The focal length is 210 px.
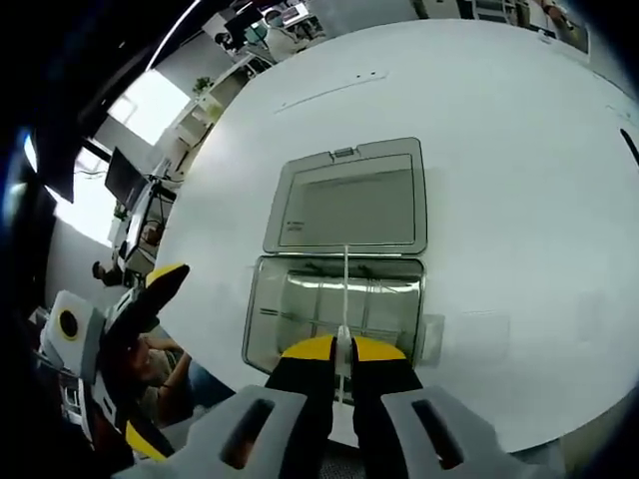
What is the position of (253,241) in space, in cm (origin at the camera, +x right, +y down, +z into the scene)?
(-12.3, -0.2, 29.4)

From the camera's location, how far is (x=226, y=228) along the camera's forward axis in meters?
0.343

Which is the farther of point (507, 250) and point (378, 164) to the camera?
point (378, 164)

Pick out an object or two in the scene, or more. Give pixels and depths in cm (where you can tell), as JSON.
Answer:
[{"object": "guide fixture", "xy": [300, 311], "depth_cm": 21.9}, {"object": "thin clear divider", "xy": [346, 284]}]

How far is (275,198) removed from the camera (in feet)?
0.782

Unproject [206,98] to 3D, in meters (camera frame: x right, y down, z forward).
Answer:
(-2.269, -2.524, 2.469)

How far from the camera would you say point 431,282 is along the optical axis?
0.173 metres

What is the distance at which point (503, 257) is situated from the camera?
0.481 feet

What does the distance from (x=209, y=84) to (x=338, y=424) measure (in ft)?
15.734

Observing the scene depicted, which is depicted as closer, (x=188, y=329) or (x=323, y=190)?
(x=323, y=190)

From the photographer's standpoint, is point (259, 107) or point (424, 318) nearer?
point (424, 318)

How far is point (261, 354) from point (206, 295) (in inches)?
7.51

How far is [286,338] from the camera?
21.5cm

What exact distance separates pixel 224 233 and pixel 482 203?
0.388 m

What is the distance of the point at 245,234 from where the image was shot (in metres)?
0.310

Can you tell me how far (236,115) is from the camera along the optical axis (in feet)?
1.990

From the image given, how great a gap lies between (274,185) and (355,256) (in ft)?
0.726

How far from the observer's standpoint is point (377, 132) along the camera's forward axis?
10.32 inches
